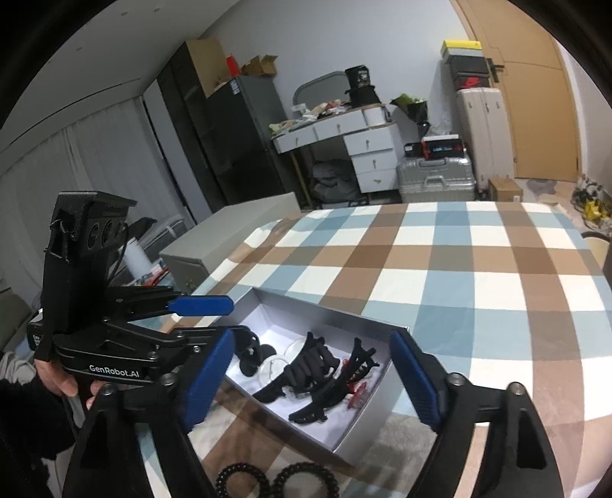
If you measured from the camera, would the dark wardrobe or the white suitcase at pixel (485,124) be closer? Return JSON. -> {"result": "white suitcase"}
